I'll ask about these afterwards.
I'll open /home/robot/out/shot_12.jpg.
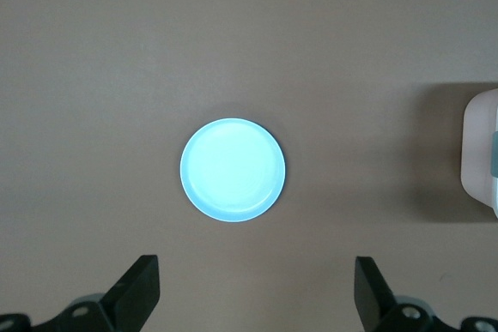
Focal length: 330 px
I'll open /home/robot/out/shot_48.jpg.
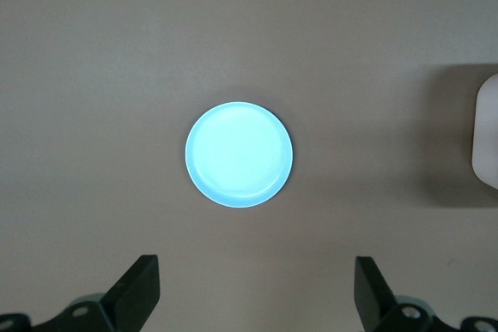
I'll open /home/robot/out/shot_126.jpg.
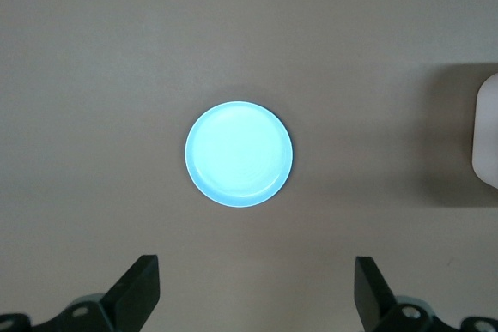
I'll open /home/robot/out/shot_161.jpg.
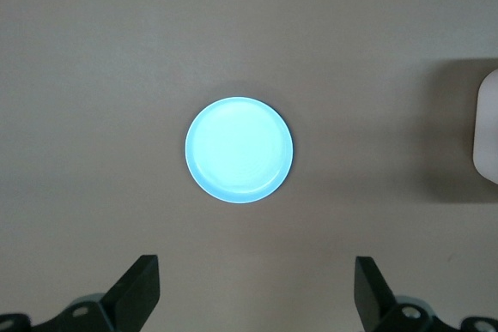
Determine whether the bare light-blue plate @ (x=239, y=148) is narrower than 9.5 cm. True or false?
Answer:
False.
